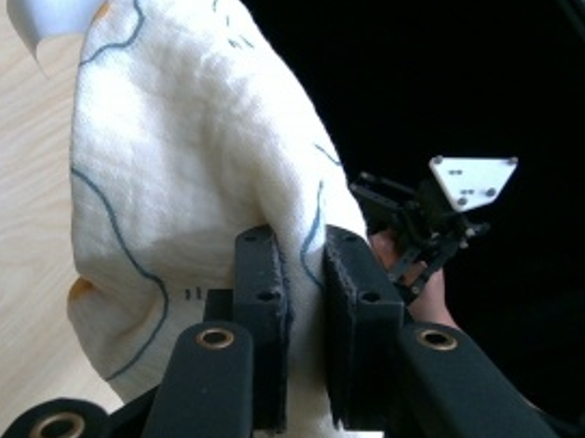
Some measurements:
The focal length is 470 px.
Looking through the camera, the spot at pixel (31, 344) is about 24.0 cm away.
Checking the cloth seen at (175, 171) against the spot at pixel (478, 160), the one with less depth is the cloth seen at (175, 171).
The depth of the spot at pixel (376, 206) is 43.9 cm.
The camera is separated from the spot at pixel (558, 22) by 92.5 cm.
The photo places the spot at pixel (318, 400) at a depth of 9.2 cm.
